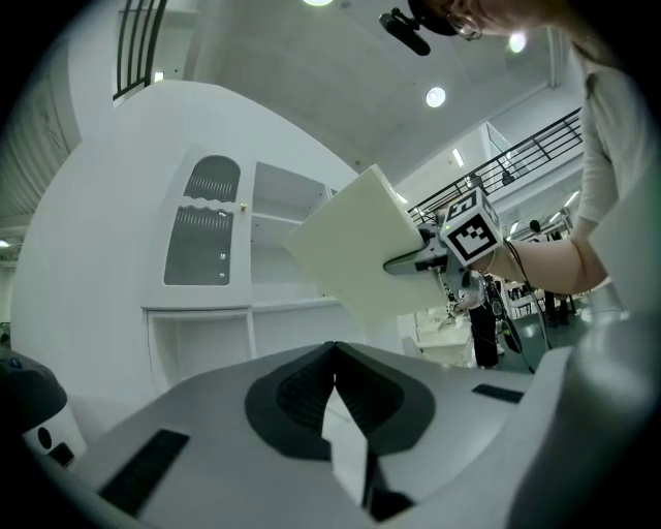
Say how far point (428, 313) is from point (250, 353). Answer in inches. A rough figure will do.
61
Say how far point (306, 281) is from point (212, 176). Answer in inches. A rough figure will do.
23
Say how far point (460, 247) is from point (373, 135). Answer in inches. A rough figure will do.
194
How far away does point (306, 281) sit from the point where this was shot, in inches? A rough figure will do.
30
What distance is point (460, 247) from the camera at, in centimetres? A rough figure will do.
18
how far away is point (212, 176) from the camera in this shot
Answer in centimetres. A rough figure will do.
42
